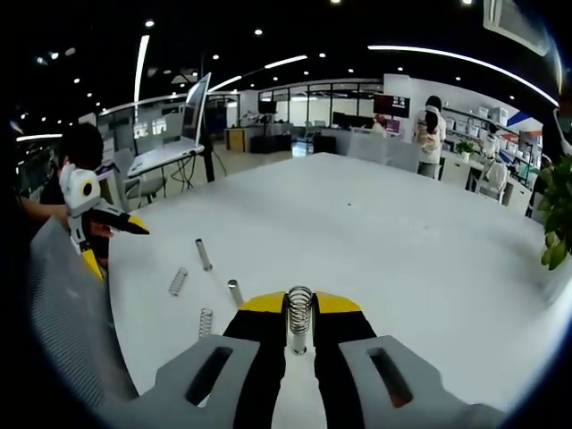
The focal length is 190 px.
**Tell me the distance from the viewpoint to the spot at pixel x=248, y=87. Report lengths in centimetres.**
508.8 cm.

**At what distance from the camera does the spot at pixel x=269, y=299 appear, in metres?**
Close to 0.093 m.

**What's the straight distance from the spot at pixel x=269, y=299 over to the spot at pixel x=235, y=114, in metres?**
Around 6.291 m, point to point.

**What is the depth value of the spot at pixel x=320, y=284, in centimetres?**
The depth is 26.5 cm.

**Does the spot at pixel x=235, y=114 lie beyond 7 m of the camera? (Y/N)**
N

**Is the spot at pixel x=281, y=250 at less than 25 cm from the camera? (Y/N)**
N

